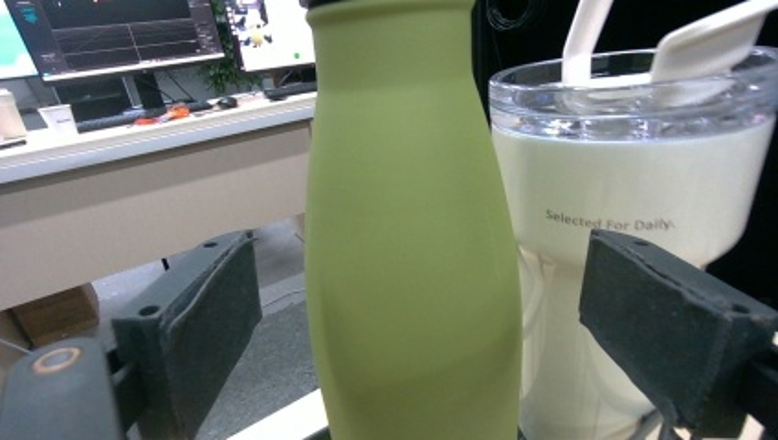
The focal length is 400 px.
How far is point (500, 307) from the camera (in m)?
0.102
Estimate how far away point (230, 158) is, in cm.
134.1
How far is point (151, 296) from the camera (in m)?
0.069
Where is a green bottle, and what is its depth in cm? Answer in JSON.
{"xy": [411, 270], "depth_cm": 9.3}
